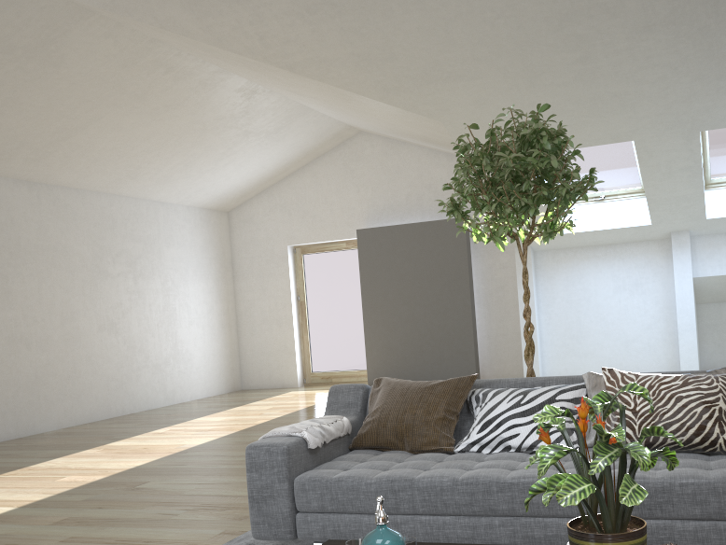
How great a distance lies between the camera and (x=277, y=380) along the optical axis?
12.7 m

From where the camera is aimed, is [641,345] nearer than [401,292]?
Yes

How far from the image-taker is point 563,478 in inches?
78.1

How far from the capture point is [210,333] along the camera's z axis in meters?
12.3

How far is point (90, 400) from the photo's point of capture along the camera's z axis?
987 cm

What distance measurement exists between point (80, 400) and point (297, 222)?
4.30 metres

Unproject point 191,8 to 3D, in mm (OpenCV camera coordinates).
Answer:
(-1332, -2051, 6679)

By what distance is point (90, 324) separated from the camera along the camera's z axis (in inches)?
394

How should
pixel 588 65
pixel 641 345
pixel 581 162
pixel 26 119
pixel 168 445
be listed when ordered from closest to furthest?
1. pixel 588 65
2. pixel 168 445
3. pixel 26 119
4. pixel 581 162
5. pixel 641 345

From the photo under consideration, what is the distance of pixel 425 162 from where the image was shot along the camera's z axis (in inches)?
464

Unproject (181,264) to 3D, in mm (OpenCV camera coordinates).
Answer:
(-2544, -103, 11798)

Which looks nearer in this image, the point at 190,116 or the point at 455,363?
the point at 190,116

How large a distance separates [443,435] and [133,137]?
6.90 metres

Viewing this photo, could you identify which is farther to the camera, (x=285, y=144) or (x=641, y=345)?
(x=285, y=144)

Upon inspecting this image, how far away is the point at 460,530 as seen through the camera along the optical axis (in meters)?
3.01

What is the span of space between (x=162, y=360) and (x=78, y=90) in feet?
13.9

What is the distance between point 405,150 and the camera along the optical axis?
11915 millimetres

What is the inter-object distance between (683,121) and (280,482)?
5.74 m

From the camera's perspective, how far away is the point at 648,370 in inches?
383

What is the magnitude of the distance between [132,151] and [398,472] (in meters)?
7.47

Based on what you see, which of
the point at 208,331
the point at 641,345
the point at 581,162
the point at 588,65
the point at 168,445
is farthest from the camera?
the point at 208,331

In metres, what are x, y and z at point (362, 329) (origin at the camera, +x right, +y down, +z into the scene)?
(-0.01, 0.86, 12.36)

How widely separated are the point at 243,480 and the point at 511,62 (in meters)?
4.00
